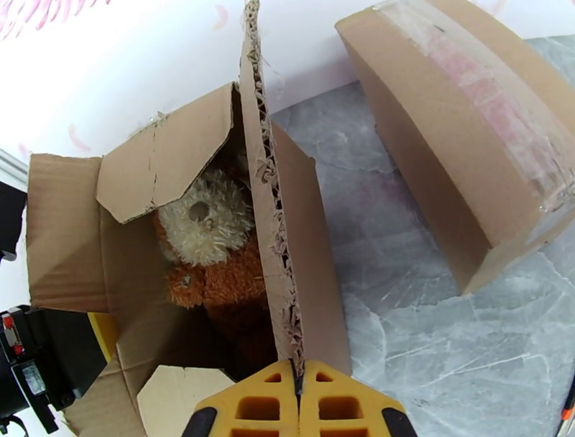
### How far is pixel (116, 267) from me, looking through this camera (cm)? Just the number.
19.8

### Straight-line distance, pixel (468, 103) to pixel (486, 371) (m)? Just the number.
0.235

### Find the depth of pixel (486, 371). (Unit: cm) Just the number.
21.3

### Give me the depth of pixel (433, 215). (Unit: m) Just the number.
0.244

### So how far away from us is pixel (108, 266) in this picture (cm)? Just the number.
19.2

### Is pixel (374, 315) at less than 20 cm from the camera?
No

